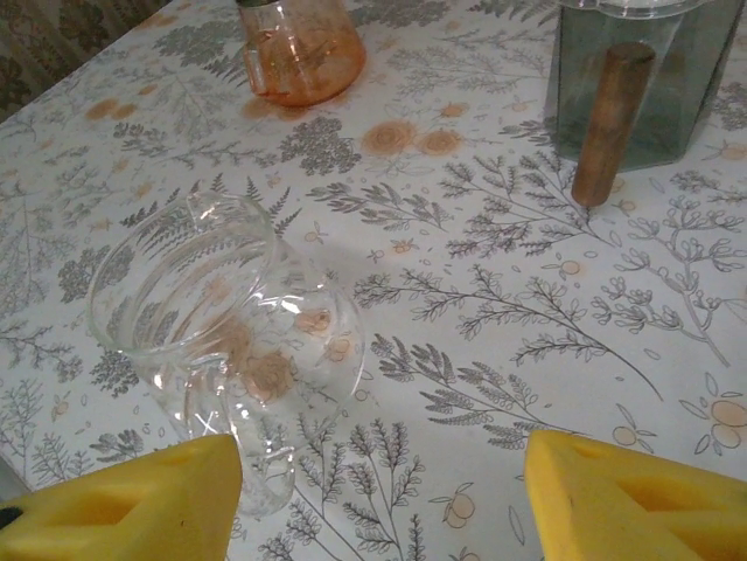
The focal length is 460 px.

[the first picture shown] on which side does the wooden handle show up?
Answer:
right
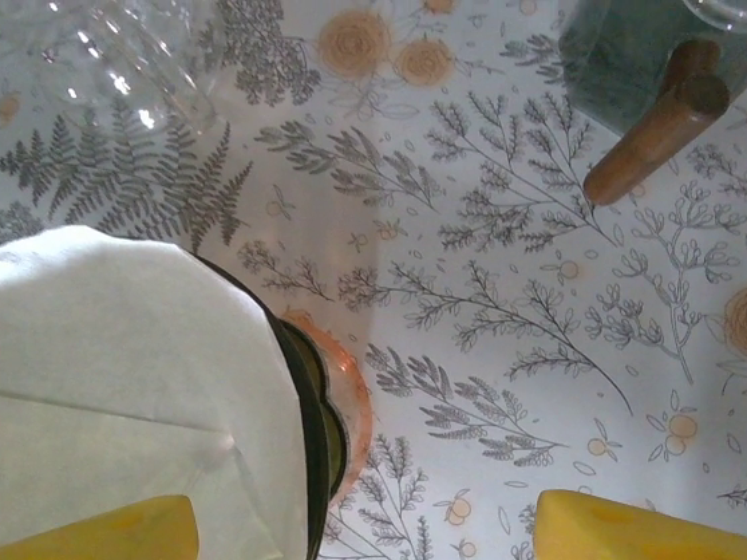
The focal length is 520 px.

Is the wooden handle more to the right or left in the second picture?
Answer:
right
